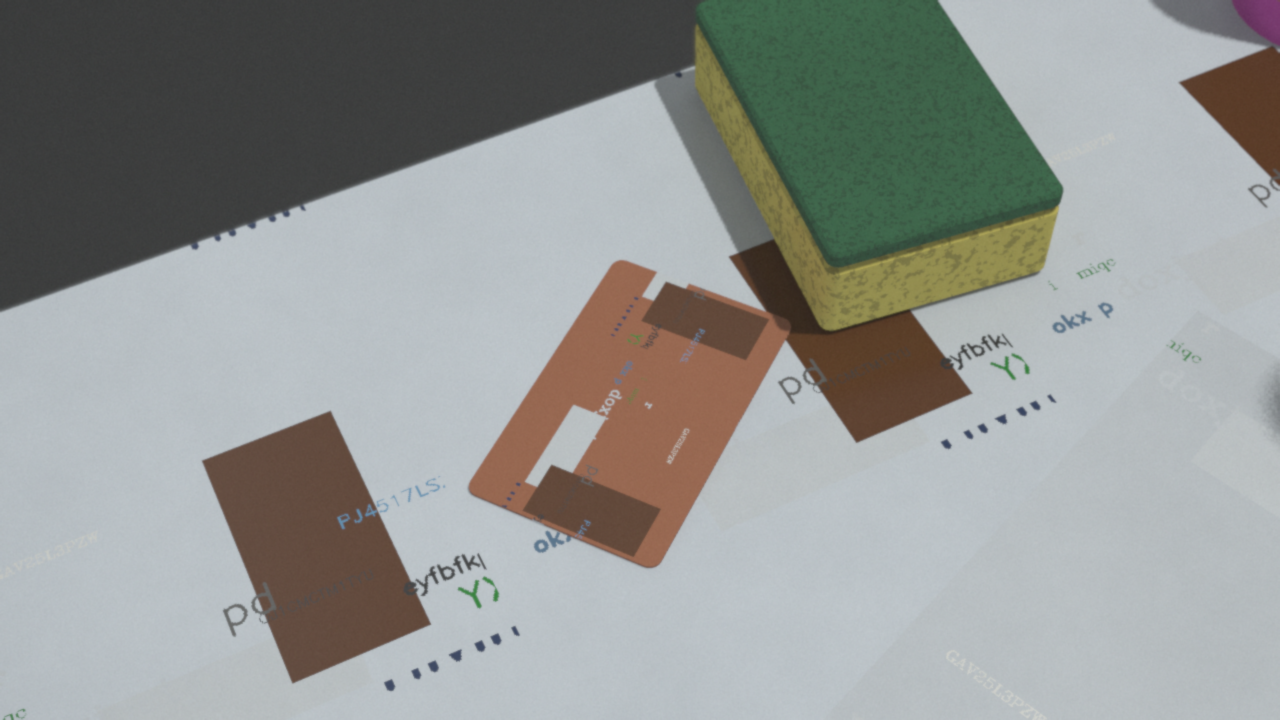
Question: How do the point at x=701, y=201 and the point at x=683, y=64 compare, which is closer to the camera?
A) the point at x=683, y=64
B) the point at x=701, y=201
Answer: B) the point at x=701, y=201

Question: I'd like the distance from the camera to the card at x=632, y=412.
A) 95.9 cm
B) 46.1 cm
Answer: B) 46.1 cm

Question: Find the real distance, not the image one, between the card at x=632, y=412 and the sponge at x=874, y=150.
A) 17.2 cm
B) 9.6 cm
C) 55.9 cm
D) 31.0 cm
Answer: B) 9.6 cm

